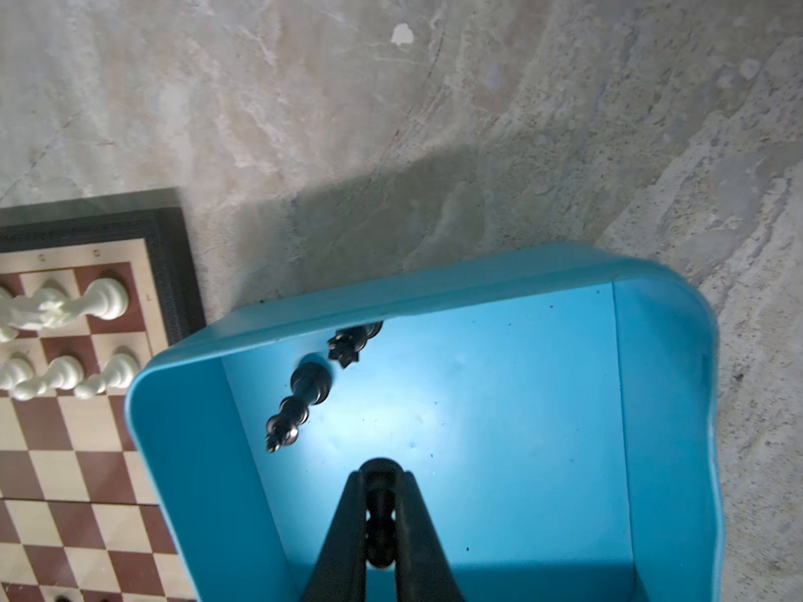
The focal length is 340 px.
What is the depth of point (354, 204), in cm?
14.8
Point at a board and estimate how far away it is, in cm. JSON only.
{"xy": [22, 510], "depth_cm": 20.3}
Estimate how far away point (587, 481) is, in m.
0.159
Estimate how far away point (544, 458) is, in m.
0.160
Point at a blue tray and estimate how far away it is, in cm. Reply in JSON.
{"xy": [531, 383], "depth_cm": 15.3}
